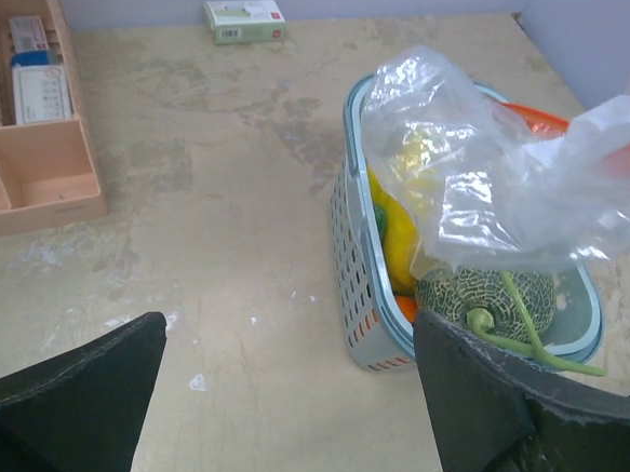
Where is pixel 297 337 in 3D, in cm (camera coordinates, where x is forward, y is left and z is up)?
(45.3, 1.9, -11.0)

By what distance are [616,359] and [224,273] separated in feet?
1.662

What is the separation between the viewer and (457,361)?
106 millimetres

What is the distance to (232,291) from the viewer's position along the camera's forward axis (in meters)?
0.461

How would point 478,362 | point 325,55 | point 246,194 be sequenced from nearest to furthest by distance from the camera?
point 478,362 → point 246,194 → point 325,55

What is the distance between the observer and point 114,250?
0.454 metres

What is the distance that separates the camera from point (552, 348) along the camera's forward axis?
31.0 cm

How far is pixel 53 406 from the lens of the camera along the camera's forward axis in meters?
0.080

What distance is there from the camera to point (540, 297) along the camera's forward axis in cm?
33.7

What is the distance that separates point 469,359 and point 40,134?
18.16 inches

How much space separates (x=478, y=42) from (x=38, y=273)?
809 millimetres

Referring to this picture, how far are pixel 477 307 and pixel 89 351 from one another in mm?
306

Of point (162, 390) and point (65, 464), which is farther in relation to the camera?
point (162, 390)

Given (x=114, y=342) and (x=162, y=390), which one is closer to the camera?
(x=114, y=342)

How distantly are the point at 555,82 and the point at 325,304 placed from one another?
2.150ft

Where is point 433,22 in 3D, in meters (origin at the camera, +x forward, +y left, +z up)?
(0.798, -0.224, 0.402)

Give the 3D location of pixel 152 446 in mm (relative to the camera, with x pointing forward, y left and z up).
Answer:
(374, 148, -192)

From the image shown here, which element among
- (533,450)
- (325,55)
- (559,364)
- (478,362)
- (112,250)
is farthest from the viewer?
(325,55)

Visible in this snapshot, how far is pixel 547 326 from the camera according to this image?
349 millimetres

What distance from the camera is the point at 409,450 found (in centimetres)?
42.3

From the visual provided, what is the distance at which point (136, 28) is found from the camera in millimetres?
617

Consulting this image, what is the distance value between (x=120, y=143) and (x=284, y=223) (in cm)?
22.7
